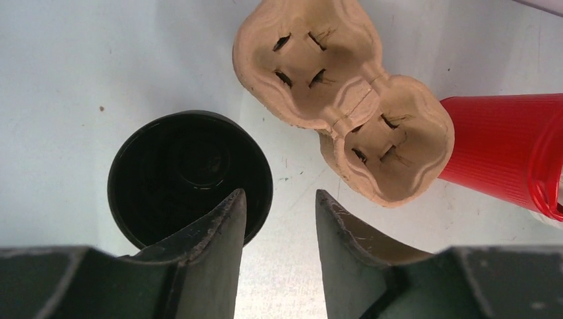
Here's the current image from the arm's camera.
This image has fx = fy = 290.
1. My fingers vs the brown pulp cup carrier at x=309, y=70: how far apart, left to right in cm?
Close to 2.7 centimetres right.
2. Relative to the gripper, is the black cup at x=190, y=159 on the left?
Yes.
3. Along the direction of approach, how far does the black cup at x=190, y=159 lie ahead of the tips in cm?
6.4 centimetres from the fingertips.
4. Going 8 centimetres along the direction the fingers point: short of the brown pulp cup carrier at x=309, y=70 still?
Yes.
